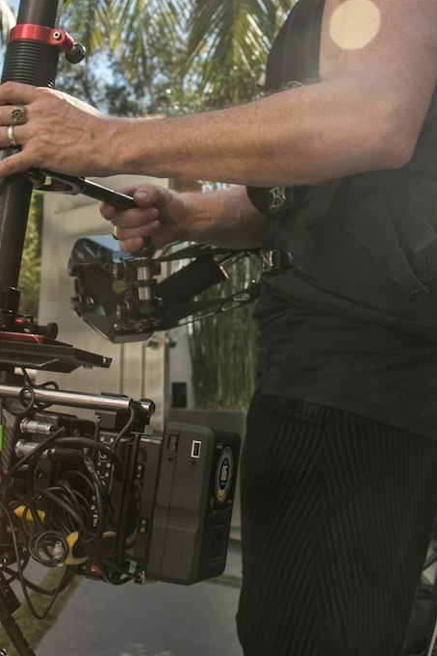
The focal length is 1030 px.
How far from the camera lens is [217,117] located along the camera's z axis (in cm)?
151

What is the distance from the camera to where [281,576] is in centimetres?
151

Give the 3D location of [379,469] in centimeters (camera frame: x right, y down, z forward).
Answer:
(23, 20, 152)

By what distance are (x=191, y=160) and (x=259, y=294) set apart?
358 mm

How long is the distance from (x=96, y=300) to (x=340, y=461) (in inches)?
25.9

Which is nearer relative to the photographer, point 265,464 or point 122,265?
point 265,464

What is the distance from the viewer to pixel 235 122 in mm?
1482

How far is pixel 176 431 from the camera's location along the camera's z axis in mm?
1548

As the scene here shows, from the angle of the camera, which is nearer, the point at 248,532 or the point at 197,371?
the point at 248,532

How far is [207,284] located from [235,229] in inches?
5.5

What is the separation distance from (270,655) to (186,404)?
7.26m

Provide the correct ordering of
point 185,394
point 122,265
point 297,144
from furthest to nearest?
point 185,394 > point 122,265 > point 297,144

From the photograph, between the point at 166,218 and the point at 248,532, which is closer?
the point at 248,532

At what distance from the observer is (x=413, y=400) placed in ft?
5.09

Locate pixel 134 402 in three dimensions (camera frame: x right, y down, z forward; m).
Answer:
(-0.13, 0.11, 1.57)

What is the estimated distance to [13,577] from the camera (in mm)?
1596

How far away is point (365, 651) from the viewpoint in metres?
1.47

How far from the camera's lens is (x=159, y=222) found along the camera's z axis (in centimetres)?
197

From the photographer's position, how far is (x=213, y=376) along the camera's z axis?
8.68 metres

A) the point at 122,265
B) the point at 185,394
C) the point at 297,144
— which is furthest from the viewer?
the point at 185,394

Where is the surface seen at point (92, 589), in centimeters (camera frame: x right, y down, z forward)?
(-59, 122, 492)

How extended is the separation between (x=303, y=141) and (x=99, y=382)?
6889 millimetres

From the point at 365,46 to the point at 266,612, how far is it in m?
0.82
